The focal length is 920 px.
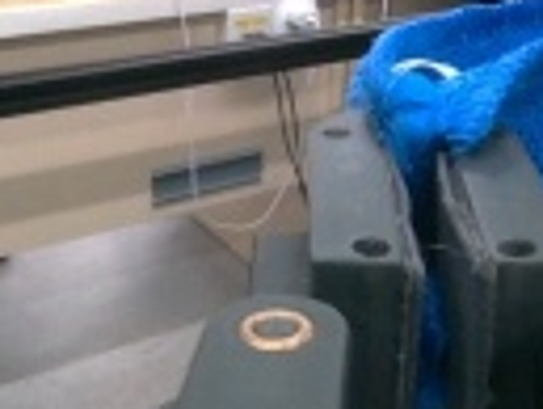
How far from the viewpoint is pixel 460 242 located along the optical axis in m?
0.083

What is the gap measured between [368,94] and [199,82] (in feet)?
3.273

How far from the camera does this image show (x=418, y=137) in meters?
0.102

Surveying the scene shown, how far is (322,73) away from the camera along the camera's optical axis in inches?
63.78

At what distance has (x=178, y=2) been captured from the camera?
1.379 m

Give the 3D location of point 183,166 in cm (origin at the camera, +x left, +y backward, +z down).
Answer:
(14.8, -155.8, -6.6)

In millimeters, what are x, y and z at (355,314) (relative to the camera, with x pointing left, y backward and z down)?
(-7, -81, 10)

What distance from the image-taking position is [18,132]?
4.555 feet

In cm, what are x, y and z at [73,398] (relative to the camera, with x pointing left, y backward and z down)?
(34.5, -165.1, 33.7)

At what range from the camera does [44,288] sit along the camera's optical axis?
198.1cm

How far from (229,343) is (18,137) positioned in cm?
137.6

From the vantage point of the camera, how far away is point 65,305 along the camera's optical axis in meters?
1.927

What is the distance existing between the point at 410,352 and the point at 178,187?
4.923 ft

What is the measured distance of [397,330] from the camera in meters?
0.082

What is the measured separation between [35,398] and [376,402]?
1654 mm

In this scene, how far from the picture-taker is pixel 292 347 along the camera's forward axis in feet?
0.233
